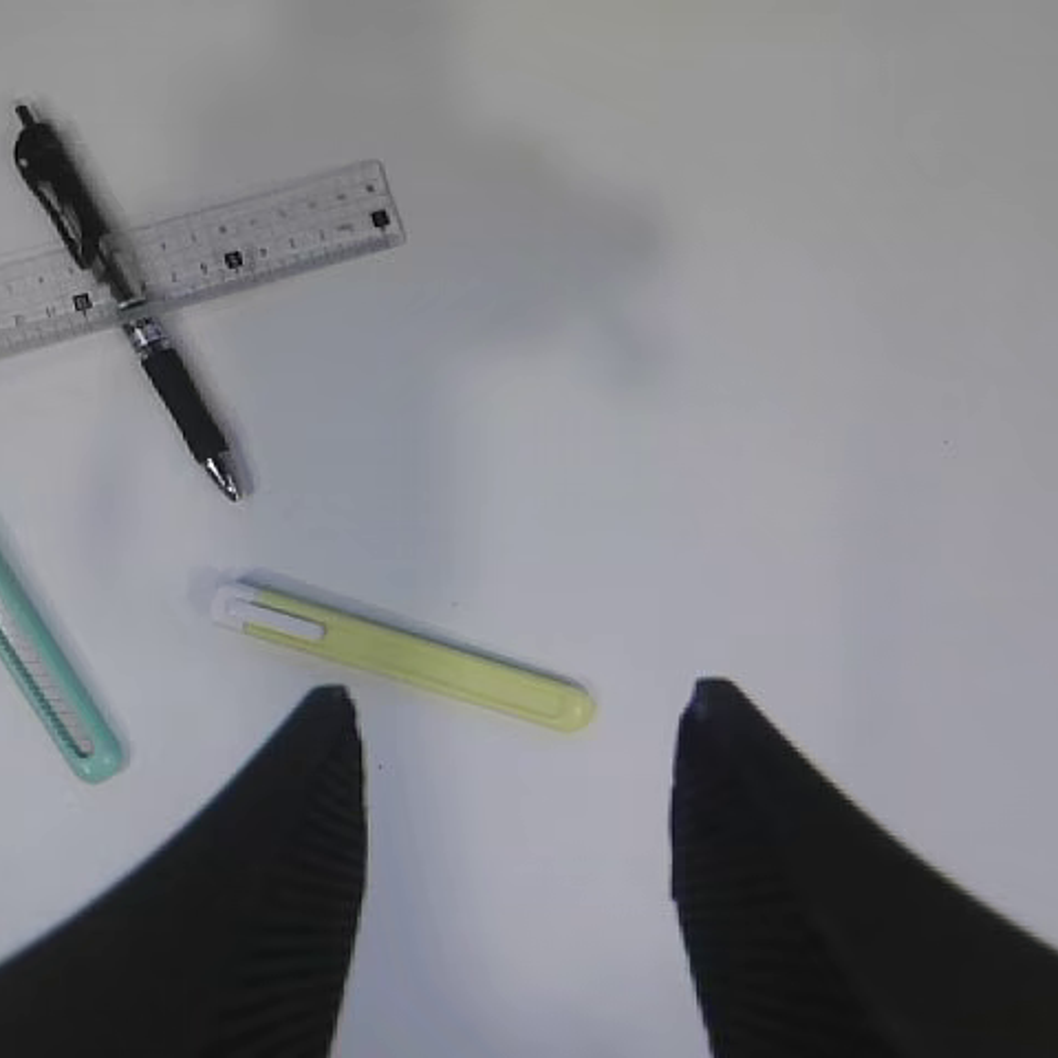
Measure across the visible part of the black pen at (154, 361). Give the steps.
Real span ~ 14.2 cm
Edges: (20, 121), (232, 500)
Apparent span = sqrt((232 - 20)**2 + (500 - 121)**2) = 434 px
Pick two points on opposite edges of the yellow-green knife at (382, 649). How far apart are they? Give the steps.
Real span ~ 12.9 cm
Edges: (214, 598), (592, 713)
Apparent span = sqrt((592 - 214)**2 + (713 - 598)**2) = 395 px
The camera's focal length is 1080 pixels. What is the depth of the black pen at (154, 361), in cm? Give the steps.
Depth = focal length * real span / apparent span = 1080 * 14.2 / 434 = 35.3 cm
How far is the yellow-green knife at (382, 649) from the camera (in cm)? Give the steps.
Depth = focal length * real span / apparent span = 1080 * 12.9 / 395 = 35.3 cm
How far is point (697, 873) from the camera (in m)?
0.107
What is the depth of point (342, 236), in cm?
36.1
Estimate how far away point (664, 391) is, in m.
0.361
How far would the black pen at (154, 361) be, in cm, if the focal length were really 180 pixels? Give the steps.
Depth = focal length * real span / apparent span = 180 * 14.2 / 434 = 5.9 cm
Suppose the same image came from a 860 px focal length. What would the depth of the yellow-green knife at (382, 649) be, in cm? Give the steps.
Depth = focal length * real span / apparent span = 860 * 12.9 / 395 = 28.1 cm
